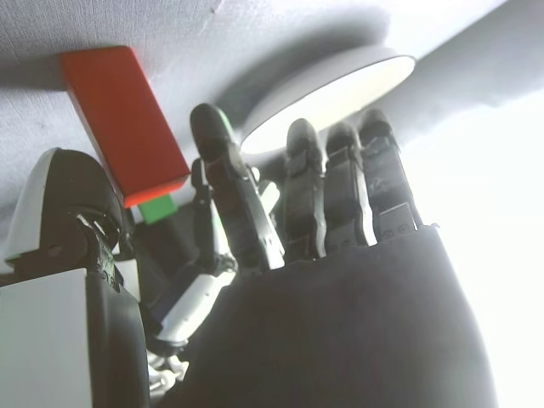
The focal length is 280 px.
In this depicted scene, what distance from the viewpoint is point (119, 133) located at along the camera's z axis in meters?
0.11

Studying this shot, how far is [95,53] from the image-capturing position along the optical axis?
108mm

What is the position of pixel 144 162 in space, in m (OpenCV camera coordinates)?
(-0.057, -0.021, 0.109)

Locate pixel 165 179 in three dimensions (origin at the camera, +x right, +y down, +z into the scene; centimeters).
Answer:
(-5.0, -1.5, 11.1)

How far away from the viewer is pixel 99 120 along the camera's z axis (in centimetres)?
10.4

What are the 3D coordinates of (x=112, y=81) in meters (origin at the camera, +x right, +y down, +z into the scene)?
(-0.070, -0.053, 0.108)

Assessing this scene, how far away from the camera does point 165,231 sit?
2.641 ft

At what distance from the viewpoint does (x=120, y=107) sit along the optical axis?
10.8 cm

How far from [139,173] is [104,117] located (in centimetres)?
2.4

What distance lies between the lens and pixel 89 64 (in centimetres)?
10.6

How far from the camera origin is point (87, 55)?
0.11m

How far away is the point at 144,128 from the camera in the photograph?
11.1 centimetres

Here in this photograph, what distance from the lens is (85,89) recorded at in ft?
0.34
